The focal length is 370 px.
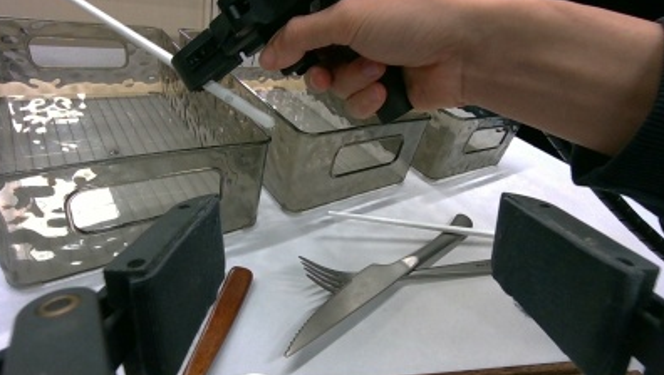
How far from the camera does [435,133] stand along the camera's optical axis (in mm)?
382

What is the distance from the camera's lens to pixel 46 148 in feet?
0.98

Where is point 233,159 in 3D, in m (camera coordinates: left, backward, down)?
(0.062, -0.230, -0.018)

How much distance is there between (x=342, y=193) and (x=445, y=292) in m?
0.12

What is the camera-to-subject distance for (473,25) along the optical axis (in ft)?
0.54

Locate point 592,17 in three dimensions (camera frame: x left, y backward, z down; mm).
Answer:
(-109, -152, -71)

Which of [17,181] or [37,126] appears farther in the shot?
[37,126]

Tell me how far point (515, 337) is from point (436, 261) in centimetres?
7.5

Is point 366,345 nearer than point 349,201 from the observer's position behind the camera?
Yes

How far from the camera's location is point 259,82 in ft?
1.67

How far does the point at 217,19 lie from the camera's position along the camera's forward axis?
20.6 centimetres

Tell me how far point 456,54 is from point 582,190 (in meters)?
0.41

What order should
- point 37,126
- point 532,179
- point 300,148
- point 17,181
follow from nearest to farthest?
point 17,181, point 300,148, point 37,126, point 532,179

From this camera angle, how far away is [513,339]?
0.816 ft

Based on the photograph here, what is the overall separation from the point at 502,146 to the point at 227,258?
1.195 feet

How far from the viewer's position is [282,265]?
0.26 meters

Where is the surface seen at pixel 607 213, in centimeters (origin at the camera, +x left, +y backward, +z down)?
(-33.1, -43.5, 3.1)

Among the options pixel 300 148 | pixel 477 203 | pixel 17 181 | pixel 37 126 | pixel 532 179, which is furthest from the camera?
pixel 532 179

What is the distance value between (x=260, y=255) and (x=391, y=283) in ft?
0.31

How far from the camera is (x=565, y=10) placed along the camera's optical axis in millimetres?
153

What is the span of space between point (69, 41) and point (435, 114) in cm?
37.7

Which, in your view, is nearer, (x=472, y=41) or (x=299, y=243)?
(x=472, y=41)

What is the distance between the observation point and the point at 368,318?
0.23 metres
